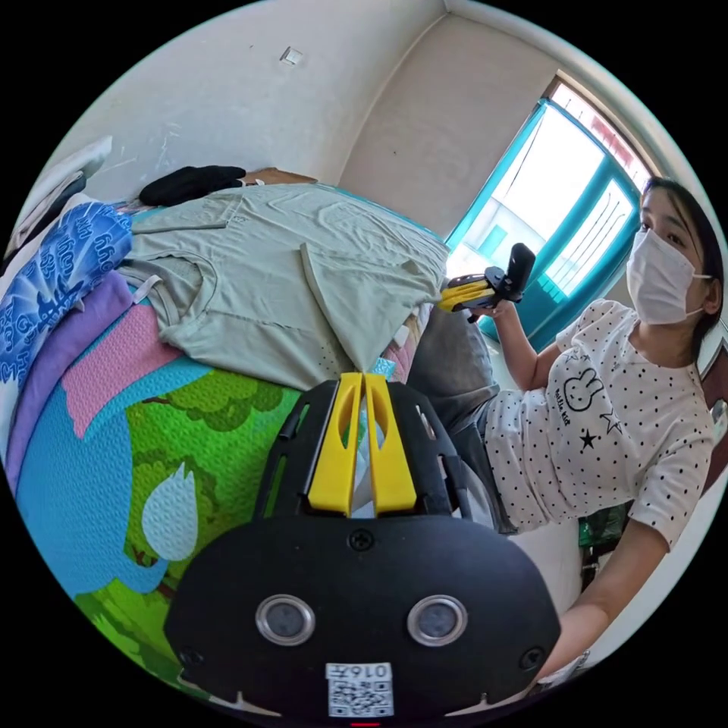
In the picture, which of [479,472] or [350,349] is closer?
[350,349]

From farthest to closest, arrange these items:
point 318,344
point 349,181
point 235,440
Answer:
point 349,181 → point 318,344 → point 235,440

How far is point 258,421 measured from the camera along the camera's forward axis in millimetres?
243

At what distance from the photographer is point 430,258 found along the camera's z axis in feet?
2.740

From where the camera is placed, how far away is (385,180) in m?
2.071

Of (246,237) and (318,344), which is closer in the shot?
(318,344)

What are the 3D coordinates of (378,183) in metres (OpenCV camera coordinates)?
(0.156, -2.405, 2.116)

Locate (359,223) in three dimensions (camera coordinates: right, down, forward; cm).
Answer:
(-2.7, -65.5, 82.1)

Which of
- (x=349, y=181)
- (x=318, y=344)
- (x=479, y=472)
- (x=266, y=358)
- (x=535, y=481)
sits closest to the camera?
(x=266, y=358)

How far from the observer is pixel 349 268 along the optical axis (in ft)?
1.695

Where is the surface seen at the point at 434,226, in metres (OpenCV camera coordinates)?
(0.870, -1.840, 2.285)

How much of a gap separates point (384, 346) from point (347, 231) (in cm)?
57.8

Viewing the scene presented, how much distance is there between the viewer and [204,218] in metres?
0.471

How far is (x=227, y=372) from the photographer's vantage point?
259 mm

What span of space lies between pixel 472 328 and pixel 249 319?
35.07 inches

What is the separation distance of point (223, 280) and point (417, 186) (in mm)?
2818

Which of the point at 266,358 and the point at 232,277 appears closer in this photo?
the point at 266,358

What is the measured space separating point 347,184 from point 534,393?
314.2cm

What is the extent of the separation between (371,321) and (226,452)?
0.341 m

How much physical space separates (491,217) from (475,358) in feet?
8.659

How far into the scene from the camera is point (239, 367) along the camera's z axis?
26.6cm

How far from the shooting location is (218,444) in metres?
0.205

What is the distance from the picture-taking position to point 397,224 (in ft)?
3.350
